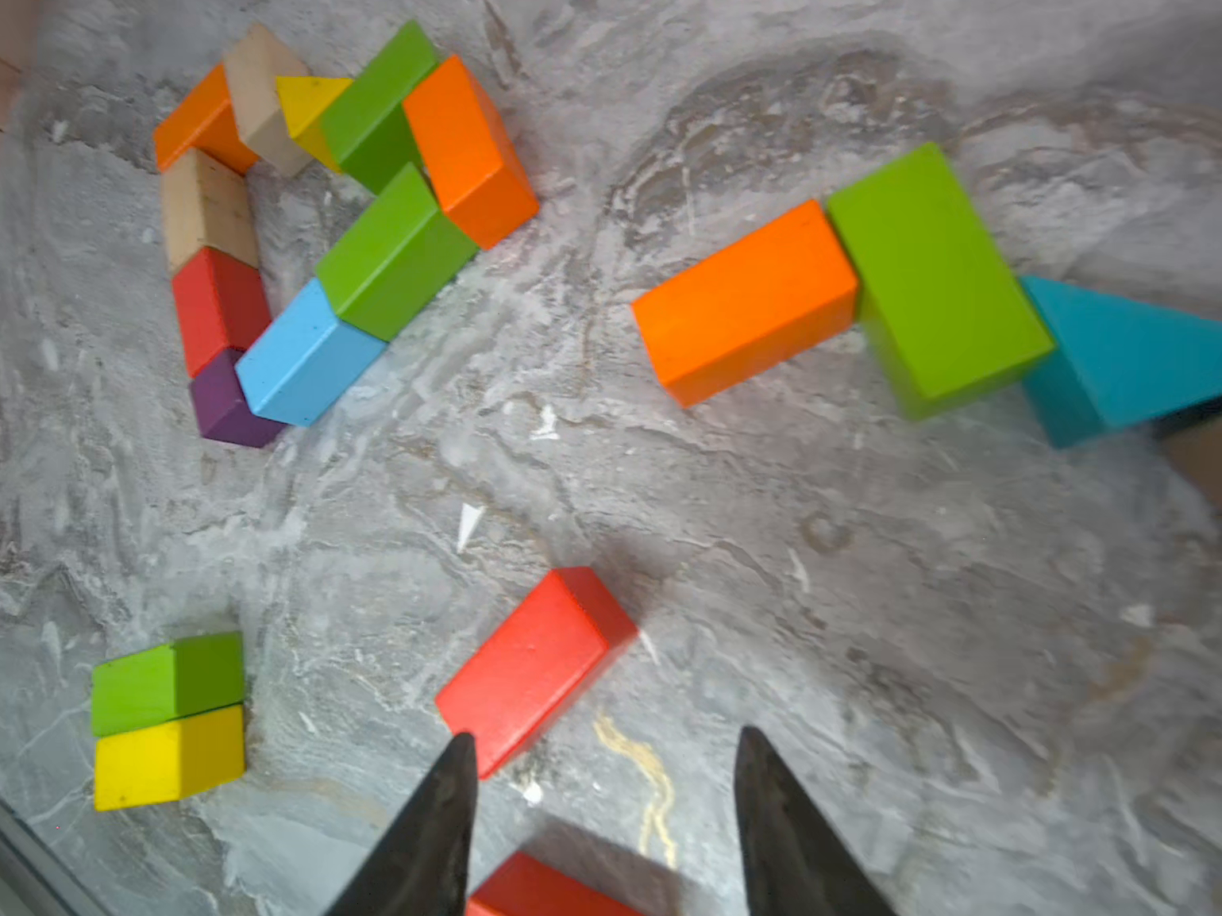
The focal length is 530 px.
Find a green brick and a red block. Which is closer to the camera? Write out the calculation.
Green brick: at (161, 685), depth ≈ 22.7 cm
Red block: at (564, 635), depth ≈ 16.1 cm
Depths: 16.1 < 22.7
Answer: red block
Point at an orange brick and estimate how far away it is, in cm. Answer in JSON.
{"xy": [760, 301], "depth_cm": 15.3}
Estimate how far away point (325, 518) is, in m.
0.24
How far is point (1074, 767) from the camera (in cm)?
13.6
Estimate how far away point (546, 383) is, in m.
0.21
